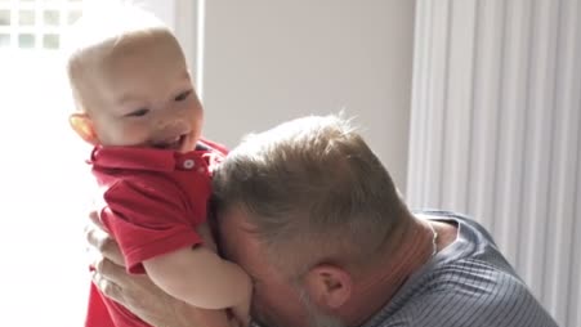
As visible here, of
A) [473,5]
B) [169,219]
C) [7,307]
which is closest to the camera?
[169,219]

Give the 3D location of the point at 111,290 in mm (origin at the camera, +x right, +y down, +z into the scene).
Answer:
(-249, 176, 1744)

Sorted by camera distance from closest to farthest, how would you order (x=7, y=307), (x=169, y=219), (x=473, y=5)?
(x=169, y=219)
(x=473, y=5)
(x=7, y=307)

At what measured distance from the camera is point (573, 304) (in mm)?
3027

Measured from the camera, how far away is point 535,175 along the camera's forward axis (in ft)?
9.73

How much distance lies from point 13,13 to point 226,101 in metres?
1.00

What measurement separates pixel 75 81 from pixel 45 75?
1.95 meters

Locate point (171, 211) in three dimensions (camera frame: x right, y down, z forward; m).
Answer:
(-0.15, 0.06, 1.60)

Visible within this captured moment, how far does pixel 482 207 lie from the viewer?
9.80 feet

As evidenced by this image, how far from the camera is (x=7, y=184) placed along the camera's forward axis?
12.1 feet

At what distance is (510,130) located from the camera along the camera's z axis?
2.95 meters

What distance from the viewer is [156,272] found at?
63.3 inches

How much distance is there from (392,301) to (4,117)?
223cm

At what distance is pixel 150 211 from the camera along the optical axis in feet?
5.27

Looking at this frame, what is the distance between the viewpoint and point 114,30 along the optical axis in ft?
5.49

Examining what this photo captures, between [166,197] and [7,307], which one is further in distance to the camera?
[7,307]

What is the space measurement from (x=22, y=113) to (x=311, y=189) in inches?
85.9

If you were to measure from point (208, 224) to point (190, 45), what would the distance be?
132 cm

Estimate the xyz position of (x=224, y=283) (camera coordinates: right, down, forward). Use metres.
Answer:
(-0.09, 0.16, 1.63)

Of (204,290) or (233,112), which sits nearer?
(204,290)

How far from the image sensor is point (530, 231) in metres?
3.00

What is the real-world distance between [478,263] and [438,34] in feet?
4.36

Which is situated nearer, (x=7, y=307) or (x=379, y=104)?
(x=379, y=104)
